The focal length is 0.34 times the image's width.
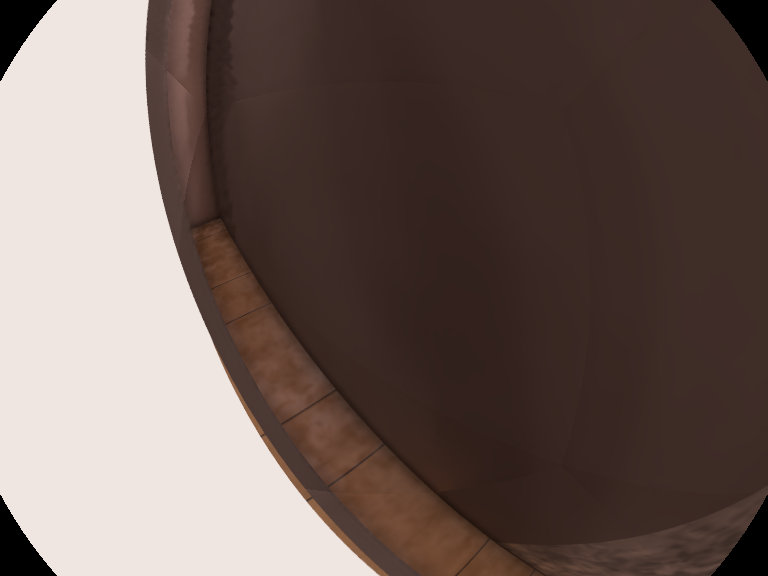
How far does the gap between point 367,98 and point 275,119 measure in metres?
0.151

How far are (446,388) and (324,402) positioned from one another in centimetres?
27.6

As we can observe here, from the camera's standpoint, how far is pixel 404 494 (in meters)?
0.299

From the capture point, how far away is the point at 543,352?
112 millimetres

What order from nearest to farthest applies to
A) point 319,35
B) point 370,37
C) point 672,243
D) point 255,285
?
1. point 672,243
2. point 370,37
3. point 319,35
4. point 255,285

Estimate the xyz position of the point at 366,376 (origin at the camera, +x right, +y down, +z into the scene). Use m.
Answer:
(-0.020, 0.101, 0.287)

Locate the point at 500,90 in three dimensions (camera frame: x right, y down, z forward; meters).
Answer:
(0.047, -0.079, 0.077)

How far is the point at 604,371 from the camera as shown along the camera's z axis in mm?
87

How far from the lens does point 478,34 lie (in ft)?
0.224

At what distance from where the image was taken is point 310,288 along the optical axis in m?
0.306

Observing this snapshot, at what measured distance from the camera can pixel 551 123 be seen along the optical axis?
0.230 ft

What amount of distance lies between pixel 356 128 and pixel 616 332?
0.588 ft

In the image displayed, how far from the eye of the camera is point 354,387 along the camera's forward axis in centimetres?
33.5

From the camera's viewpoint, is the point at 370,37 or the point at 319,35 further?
the point at 319,35

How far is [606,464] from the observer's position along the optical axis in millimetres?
91

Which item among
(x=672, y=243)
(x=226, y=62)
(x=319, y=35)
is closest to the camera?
(x=672, y=243)

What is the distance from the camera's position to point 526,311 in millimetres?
112

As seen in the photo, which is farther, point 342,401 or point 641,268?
point 342,401

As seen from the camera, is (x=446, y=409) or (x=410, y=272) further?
(x=446, y=409)

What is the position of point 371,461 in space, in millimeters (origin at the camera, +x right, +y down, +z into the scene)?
(-19, 259, 333)

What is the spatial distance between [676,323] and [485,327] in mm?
99

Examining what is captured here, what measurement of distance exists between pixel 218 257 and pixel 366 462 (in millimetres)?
597

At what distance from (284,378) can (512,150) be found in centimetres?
44.4
